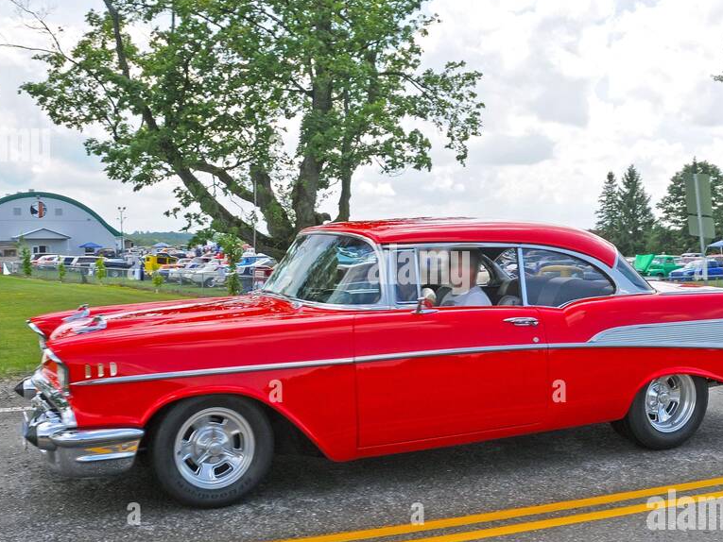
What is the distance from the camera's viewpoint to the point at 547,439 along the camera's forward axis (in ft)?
21.6

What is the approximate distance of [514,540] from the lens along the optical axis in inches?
172

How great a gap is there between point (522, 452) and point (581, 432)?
0.85 meters

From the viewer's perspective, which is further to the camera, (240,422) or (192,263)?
(192,263)

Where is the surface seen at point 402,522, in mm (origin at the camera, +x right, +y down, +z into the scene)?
(230, 1426, 4674)

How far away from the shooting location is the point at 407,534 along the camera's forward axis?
176 inches

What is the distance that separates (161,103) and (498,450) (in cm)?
1592

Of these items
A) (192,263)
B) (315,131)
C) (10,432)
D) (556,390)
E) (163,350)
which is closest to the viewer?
(163,350)

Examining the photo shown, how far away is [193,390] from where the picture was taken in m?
4.79

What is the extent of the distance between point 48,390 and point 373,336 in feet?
6.24

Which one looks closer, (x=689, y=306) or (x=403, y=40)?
(x=689, y=306)

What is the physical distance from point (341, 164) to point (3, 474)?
46.0 ft

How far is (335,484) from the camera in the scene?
5.42 meters

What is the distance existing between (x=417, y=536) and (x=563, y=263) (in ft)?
8.11

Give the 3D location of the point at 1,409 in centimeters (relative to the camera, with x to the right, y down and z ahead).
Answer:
(-336, 130, 804)

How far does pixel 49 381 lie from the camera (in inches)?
195

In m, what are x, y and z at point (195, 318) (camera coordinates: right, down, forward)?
(-1.02, 0.30, 5.25)

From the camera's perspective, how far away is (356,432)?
512 cm

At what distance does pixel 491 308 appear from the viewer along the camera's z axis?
218 inches

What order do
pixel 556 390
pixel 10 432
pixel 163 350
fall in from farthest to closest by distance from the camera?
pixel 10 432
pixel 556 390
pixel 163 350

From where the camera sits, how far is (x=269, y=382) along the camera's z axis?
4.95 metres

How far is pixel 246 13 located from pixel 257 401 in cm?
1651

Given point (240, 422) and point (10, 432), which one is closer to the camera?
point (240, 422)
